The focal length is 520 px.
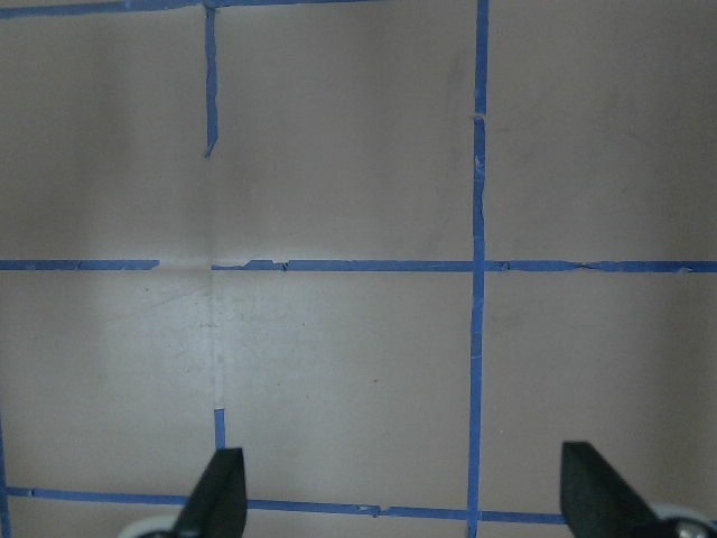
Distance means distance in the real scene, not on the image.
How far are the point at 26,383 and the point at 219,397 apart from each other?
203mm

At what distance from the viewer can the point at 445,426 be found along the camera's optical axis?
1.610 ft

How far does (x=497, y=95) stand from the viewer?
0.456m

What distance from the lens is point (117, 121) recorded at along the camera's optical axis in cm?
49.0

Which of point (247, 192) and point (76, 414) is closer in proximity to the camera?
point (247, 192)

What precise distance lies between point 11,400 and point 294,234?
0.342 metres

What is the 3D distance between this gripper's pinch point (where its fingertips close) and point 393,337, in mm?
327

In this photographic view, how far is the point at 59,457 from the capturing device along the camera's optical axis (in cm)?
53.2

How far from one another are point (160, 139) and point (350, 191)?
0.185 metres

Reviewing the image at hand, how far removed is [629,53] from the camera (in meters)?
0.443

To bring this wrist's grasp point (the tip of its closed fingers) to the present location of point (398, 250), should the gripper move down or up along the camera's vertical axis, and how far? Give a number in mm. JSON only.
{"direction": "up", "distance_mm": 75}

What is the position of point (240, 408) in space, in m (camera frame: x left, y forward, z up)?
(0.117, 0.508, -0.136)

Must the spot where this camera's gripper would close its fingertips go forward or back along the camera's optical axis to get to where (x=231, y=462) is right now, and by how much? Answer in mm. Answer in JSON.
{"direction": "back", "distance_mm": 25}

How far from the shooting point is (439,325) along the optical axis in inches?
18.96

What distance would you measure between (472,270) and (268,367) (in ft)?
0.700

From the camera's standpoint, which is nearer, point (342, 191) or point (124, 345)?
point (342, 191)

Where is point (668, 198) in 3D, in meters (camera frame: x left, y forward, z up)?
(-0.267, 0.452, 0.061)

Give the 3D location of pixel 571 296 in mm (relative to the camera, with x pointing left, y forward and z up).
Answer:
(-190, 468, -25)

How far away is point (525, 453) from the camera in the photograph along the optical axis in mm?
486

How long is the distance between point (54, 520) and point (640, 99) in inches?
27.56

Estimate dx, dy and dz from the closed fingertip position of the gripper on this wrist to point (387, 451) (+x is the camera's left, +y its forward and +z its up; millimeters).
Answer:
(-13, 338, -116)

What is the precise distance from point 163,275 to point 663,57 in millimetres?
489

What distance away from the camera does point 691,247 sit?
1.490 feet

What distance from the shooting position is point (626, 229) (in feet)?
1.503
